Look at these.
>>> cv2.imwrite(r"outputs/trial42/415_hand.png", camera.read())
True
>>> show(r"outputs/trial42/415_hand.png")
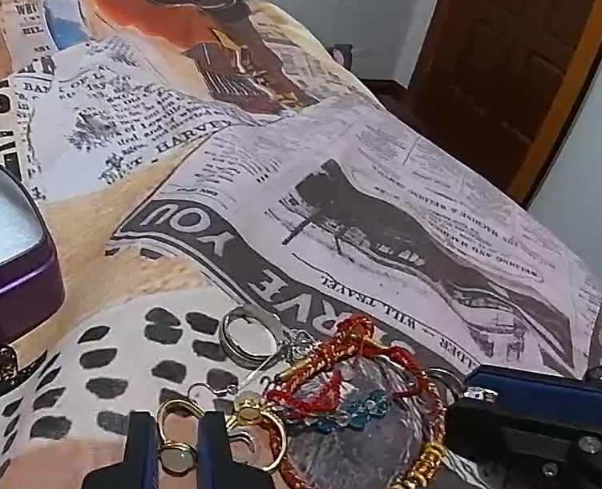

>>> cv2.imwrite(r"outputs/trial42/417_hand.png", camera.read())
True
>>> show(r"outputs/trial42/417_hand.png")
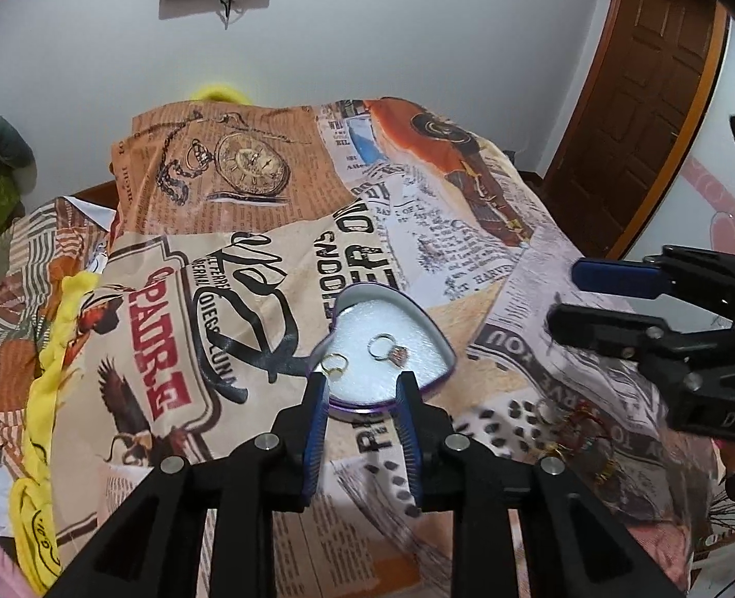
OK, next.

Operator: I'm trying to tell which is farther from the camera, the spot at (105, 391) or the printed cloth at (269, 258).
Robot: printed cloth at (269, 258)
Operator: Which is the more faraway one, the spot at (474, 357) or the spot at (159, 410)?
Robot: spot at (474, 357)
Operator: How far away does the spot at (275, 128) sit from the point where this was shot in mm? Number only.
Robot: 541
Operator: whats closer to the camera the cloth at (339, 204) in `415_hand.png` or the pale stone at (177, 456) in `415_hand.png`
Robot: pale stone
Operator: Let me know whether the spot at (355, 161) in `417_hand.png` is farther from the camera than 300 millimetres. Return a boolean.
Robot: true
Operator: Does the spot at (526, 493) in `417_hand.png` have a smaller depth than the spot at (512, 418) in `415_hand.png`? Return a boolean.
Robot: true
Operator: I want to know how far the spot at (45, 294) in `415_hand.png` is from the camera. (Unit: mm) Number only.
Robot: 165
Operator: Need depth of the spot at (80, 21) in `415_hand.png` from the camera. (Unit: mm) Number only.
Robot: 582
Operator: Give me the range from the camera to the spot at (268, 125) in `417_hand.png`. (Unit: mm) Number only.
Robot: 533
